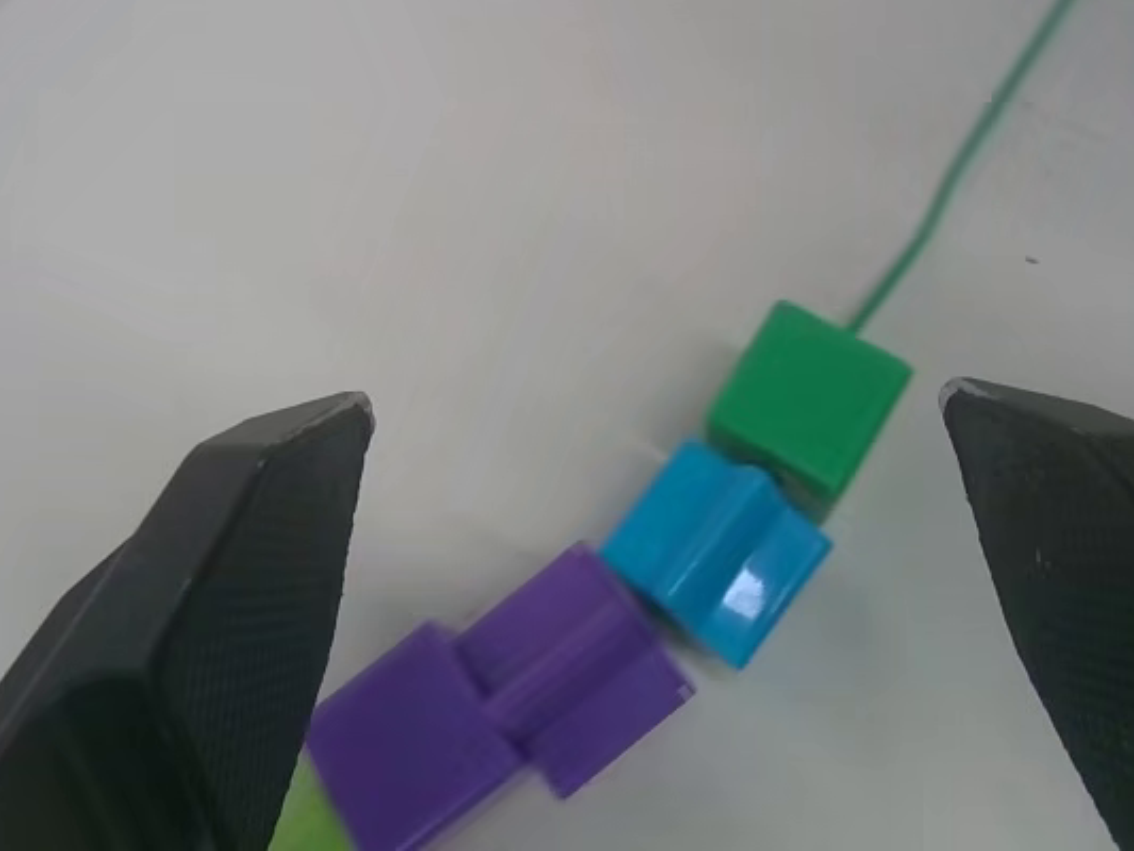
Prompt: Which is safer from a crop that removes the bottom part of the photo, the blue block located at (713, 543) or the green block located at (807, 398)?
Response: The green block

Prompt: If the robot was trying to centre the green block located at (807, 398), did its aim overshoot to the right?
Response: No

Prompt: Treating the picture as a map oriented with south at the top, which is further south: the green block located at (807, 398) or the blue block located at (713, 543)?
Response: The green block

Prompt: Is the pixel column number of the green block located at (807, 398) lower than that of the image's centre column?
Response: No

